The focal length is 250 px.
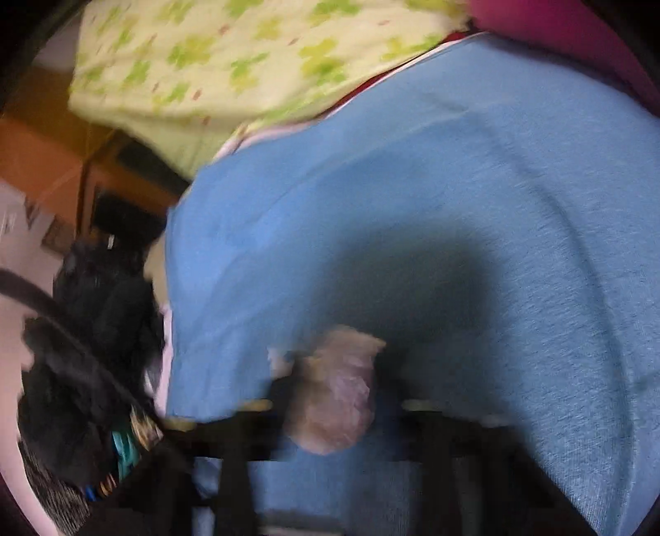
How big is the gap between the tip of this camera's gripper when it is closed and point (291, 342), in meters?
0.054

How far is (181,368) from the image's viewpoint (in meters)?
0.308

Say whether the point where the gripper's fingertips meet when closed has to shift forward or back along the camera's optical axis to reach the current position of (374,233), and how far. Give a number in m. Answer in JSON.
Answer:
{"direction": "forward", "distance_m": 0.029}

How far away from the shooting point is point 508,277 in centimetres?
9.3

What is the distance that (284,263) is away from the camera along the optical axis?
0.216 m

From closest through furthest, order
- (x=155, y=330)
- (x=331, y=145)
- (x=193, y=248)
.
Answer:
(x=331, y=145) → (x=193, y=248) → (x=155, y=330)

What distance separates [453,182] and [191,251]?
0.372m

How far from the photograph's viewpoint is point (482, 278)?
10.2 centimetres

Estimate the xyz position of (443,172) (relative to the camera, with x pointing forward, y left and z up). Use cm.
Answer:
(13.8, -6.9, 7.5)

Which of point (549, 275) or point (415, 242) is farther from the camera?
point (415, 242)

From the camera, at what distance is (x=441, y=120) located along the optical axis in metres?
0.156

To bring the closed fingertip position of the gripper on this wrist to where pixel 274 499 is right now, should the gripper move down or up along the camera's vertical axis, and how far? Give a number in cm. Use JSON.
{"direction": "down", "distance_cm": 11.2}

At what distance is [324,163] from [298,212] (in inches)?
2.56

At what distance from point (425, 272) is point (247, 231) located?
23.8 centimetres

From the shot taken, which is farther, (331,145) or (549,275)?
(331,145)

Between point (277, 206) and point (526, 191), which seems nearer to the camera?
point (526, 191)

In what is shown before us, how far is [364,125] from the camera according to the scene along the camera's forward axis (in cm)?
22.5

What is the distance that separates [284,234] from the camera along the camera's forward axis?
0.772 ft

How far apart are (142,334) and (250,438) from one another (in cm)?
55.6

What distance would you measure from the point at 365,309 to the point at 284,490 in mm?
135

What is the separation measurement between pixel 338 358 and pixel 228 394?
15.1 centimetres

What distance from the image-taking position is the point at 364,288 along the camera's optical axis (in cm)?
14.7

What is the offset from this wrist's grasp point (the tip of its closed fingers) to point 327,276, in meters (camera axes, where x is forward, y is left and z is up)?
(0.044, 0.006, 0.046)

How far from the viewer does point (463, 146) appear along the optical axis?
0.134m

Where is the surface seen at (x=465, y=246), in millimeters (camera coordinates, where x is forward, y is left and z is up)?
(113, -65, 22)

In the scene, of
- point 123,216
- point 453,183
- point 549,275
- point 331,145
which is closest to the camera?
point 549,275

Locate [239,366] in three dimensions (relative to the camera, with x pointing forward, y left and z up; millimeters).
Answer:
(210, 86, -68)
